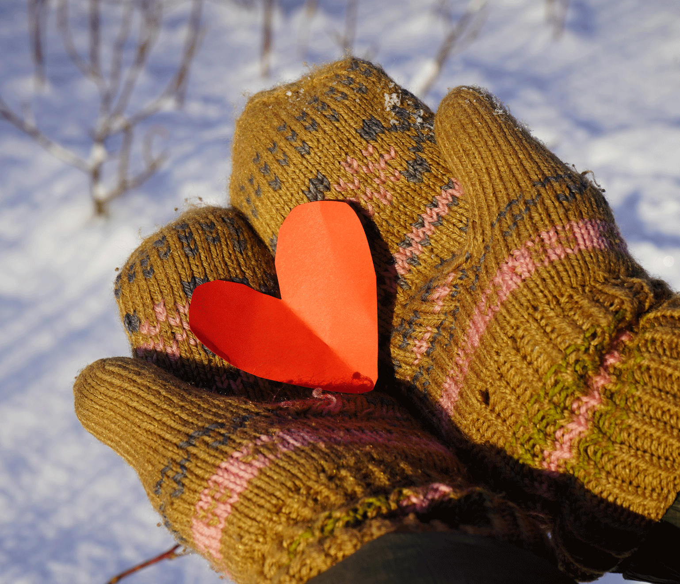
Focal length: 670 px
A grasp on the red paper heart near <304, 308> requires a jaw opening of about 6.8 centimetres.
